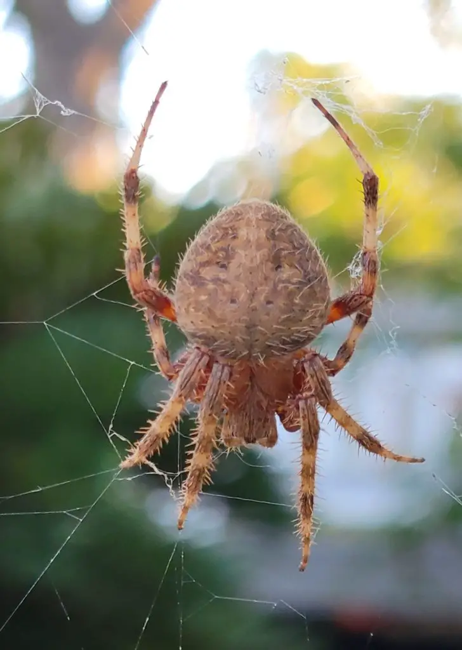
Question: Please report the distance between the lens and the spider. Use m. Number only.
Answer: 0.056

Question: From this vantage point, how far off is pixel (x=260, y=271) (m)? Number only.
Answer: 0.055

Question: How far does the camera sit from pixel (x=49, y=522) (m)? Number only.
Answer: 0.074

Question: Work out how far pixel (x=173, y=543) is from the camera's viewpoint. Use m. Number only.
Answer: 0.074

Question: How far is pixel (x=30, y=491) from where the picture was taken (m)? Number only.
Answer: 0.074

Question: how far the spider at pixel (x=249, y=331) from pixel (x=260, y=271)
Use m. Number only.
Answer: 0.005

